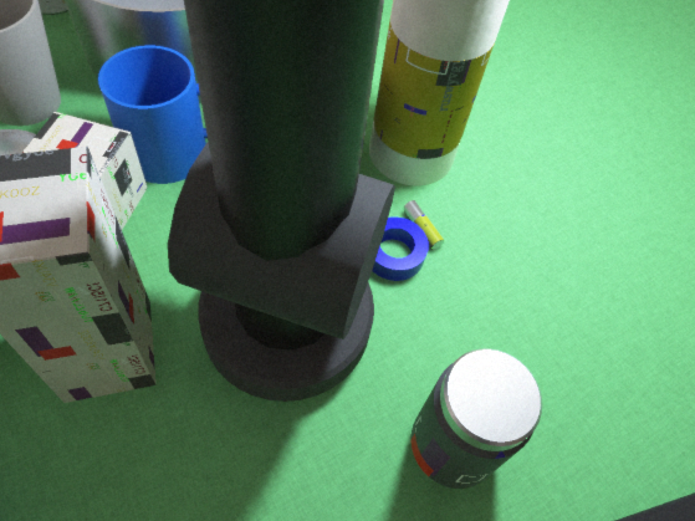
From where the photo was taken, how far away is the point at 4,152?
1.859 feet

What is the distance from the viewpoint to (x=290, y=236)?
0.328 metres

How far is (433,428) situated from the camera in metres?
0.394

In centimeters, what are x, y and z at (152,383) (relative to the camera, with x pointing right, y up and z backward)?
(-14.7, -9.3, -46.8)

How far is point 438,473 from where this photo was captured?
428 millimetres

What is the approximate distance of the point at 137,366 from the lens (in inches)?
17.16

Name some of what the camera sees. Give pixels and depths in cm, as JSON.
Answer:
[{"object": "mug", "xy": [158, 126], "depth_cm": 51.1}, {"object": "jar", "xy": [476, 418], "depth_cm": 36.3}, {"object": "battery", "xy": [423, 224], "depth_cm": 55.7}]

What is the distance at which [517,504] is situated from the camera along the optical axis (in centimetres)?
44.7

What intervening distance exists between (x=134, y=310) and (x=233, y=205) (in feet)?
0.497

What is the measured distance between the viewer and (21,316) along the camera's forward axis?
1.139 ft

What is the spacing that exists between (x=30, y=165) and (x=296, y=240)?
15.1 centimetres

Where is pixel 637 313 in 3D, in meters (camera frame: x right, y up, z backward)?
(0.261, -0.048, -0.541)

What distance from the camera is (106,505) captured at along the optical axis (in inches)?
16.80

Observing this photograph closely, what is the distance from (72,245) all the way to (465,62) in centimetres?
31.7
